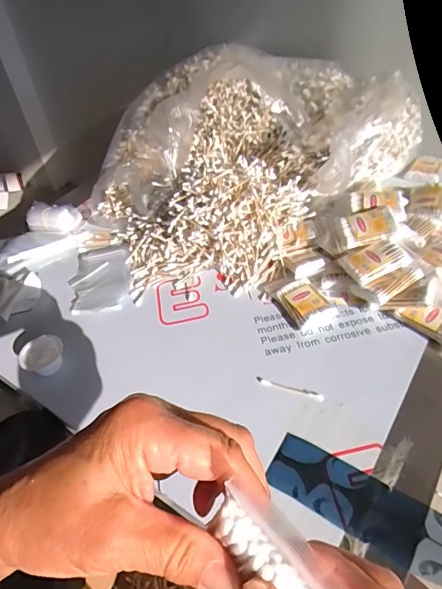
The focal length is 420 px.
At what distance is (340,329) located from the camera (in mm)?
550

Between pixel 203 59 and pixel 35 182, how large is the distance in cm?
120.6

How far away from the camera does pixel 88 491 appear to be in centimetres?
16.5

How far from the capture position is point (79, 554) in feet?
0.521

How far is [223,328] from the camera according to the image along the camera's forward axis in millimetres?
574

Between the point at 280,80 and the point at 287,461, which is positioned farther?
the point at 280,80

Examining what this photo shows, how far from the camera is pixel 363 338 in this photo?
21.24 inches

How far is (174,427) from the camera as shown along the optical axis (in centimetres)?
18.0

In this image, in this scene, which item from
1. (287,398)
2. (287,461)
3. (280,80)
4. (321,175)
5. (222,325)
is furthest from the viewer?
(280,80)

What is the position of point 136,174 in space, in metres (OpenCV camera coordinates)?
(-0.156, -0.223, 0.780)

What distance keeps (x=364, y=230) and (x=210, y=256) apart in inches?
8.80

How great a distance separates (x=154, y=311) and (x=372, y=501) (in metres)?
0.359

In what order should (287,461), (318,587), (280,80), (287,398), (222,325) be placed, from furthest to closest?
(280,80) → (222,325) → (287,398) → (287,461) → (318,587)

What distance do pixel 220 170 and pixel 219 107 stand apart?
0.283m

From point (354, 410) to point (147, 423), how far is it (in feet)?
1.154

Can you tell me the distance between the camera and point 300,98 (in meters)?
0.826

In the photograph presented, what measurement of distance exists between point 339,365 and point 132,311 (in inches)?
11.67

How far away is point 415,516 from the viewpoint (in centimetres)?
39.1

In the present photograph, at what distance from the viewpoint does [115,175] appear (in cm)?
74.5

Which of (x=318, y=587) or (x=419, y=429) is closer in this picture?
(x=318, y=587)

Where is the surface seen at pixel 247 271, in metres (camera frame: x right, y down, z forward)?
(0.040, -0.035, 0.624)

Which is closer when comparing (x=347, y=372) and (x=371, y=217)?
(x=347, y=372)

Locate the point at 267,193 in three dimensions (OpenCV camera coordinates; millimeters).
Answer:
(69, -149, 623)
